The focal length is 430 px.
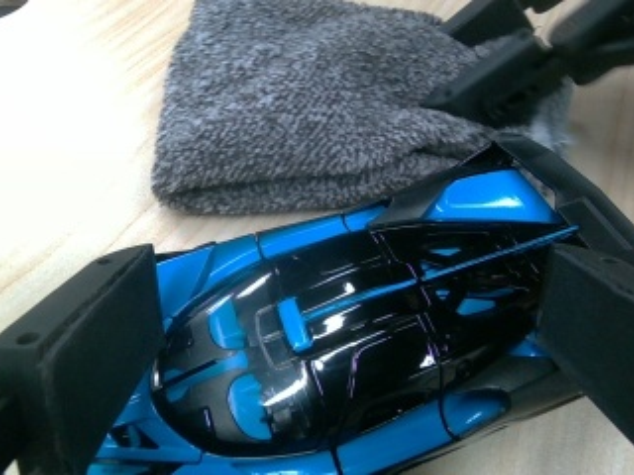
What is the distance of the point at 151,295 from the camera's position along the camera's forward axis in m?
0.083

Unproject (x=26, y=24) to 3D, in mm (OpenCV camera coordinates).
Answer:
(-134, -98, 194)

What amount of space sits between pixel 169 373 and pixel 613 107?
20.5 cm

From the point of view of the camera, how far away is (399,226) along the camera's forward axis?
107 millimetres

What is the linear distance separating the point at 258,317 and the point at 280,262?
0.015 metres

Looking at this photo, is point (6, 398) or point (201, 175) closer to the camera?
point (6, 398)

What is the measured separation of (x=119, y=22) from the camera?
19.9cm

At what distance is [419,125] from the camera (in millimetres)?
140

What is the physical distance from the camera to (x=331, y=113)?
0.139 meters

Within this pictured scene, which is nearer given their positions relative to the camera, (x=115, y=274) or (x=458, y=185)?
(x=115, y=274)

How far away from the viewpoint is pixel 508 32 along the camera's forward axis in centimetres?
15.9

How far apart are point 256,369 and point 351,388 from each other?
0.067 feet

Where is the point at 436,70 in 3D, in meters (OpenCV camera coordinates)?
(0.043, -0.060, 0.155)

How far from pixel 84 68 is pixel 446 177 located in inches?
6.19

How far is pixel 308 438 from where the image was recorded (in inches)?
3.34

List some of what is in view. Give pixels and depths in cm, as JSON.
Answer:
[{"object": "blue-and-black toy car", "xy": [353, 327], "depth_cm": 8.8}]

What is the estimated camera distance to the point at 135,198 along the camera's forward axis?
145 millimetres

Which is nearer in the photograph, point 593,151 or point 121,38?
point 593,151
